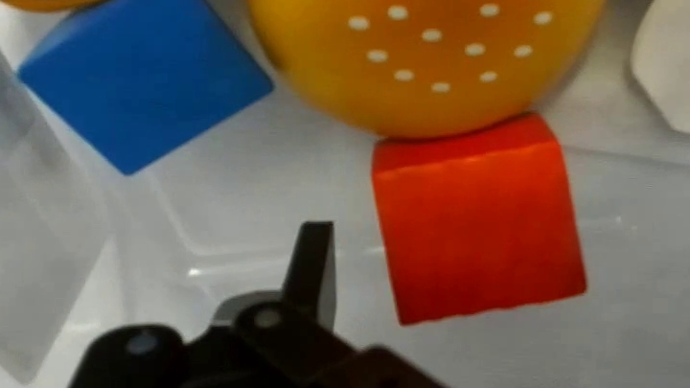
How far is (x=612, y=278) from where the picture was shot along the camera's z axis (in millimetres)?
224

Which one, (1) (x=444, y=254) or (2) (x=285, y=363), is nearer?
(2) (x=285, y=363)

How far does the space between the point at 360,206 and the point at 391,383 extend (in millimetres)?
115

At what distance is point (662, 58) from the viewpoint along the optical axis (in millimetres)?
155

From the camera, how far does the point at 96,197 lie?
0.195 m

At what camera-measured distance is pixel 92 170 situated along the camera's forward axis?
0.627 feet

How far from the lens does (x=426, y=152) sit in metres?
0.152

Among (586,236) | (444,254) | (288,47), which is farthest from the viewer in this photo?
(586,236)

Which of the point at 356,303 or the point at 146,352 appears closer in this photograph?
the point at 146,352

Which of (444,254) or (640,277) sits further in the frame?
(640,277)

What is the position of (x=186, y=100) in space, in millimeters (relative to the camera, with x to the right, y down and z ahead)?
(-31, -18, 139)

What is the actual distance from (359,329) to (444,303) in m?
0.102

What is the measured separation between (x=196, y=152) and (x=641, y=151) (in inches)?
4.64

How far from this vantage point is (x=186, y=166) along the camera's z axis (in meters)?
0.196

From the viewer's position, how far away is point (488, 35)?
0.421 feet

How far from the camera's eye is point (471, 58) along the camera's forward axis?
133mm

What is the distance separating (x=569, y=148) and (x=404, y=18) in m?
0.075

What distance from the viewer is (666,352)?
0.845ft

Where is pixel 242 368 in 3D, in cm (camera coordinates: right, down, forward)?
(-1.6, 2.7, 11.4)

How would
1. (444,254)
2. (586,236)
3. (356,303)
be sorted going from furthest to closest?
(356,303) > (586,236) > (444,254)

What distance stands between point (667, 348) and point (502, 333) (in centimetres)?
6.3

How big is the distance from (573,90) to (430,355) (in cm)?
13.4

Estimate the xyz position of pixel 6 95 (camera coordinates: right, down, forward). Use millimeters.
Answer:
(-70, -21, 151)
